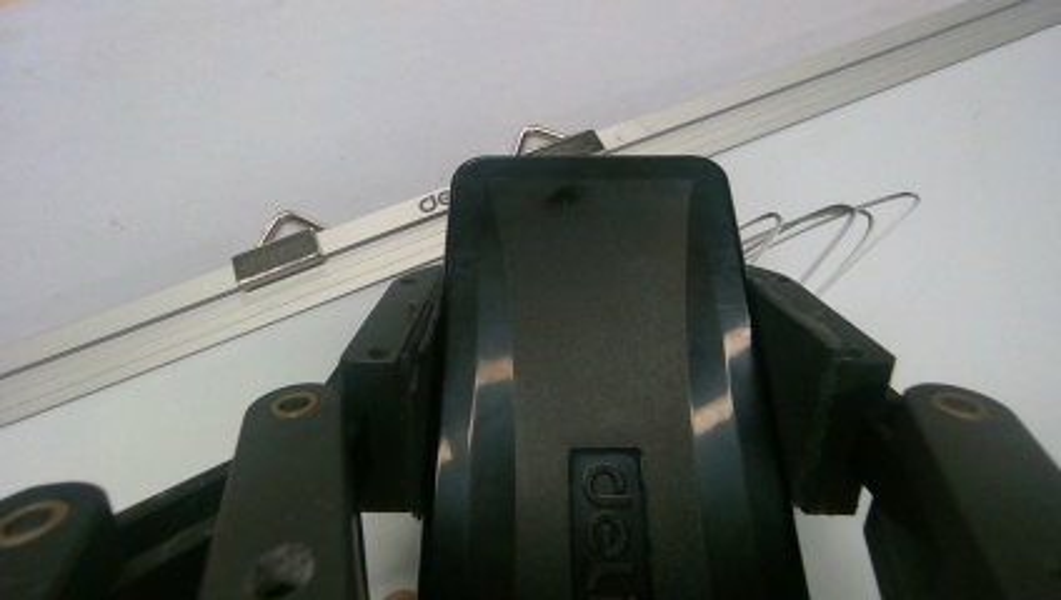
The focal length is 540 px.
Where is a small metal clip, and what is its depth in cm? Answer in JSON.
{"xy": [281, 256], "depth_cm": 11.5}
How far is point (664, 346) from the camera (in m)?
0.079
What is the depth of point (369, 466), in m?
0.069
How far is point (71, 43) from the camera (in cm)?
16.9
